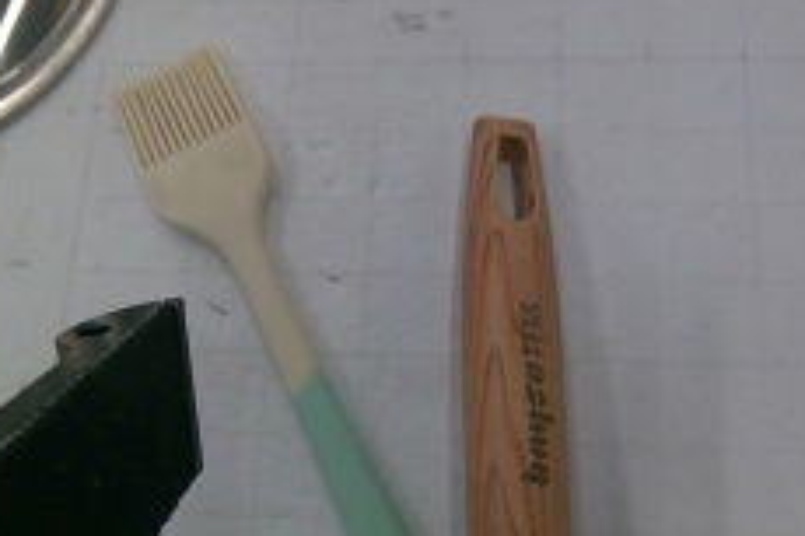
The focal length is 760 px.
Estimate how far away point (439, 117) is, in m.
0.198
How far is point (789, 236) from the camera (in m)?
0.185
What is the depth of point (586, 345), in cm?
18.2
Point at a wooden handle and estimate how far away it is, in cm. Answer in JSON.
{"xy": [512, 306], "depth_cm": 16.6}
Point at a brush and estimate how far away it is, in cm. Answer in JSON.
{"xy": [187, 120], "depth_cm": 19.8}
